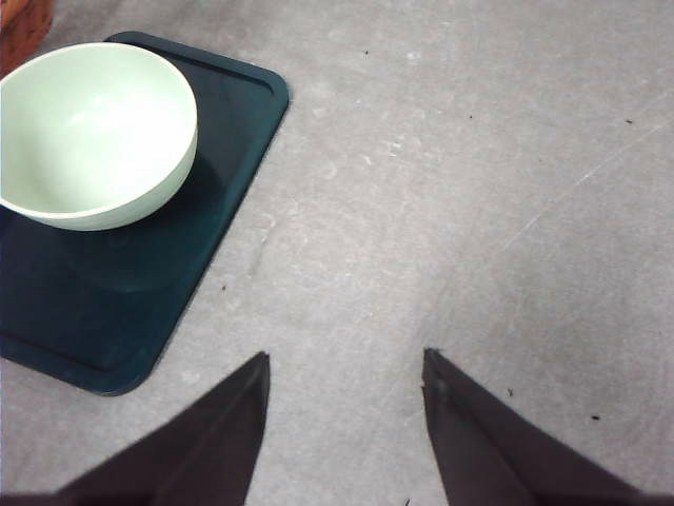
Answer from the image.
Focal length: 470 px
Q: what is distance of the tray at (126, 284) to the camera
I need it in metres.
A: 0.313 metres
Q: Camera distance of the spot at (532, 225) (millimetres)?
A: 352 millimetres
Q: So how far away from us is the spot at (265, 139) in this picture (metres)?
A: 0.363 metres
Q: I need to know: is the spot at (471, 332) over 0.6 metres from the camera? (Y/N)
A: N
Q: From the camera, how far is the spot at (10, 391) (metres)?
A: 0.285 metres
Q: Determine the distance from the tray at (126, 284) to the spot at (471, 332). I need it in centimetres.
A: 22.8 centimetres
